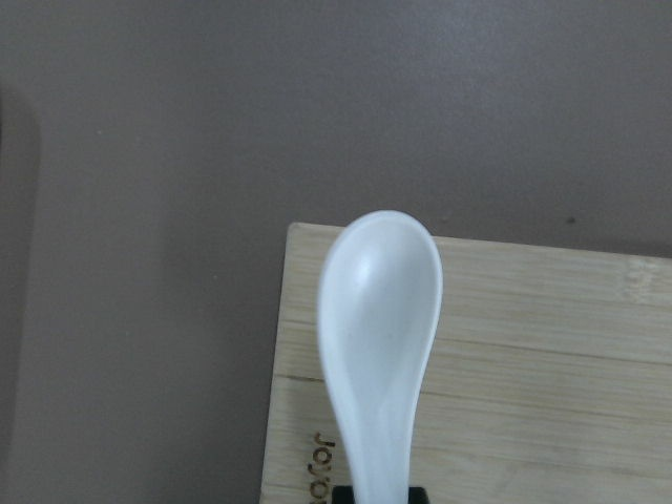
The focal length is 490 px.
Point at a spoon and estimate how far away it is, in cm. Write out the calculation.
Position in the image: (381, 282)
Edges: (350, 471), (394, 211)
Size in pixels = sqrt((394 - 350)^2 + (471 - 211)^2) = 264 px
True size: about 8.3 cm
Distance = focal length * true size / size in pixels = 490 * 8.3 / 264 = 15.4 cm
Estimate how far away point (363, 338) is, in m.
0.155
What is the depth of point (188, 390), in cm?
22.0
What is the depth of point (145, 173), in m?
0.224
